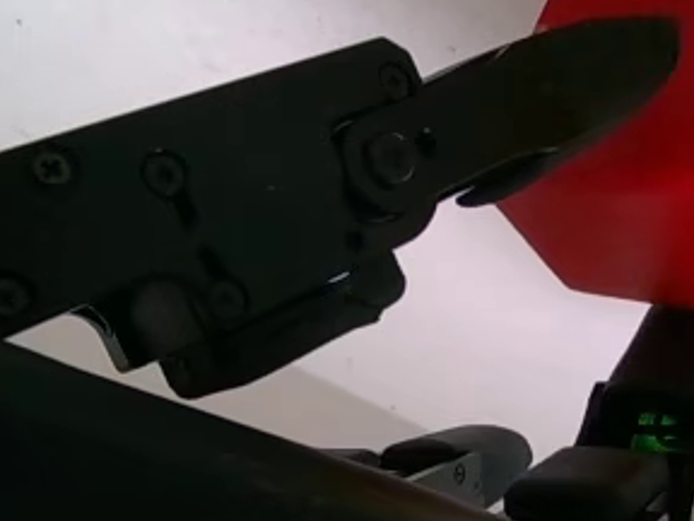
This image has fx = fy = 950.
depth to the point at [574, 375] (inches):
14
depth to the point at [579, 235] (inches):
6
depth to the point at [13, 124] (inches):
16
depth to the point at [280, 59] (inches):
10
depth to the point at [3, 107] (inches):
15
